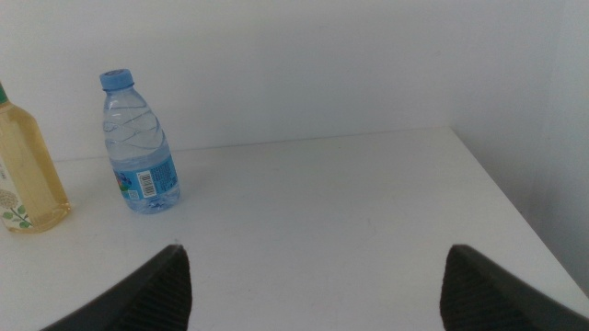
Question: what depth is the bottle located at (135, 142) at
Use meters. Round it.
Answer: ~0.46 m.

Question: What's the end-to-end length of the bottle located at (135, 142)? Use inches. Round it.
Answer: ~7 in.

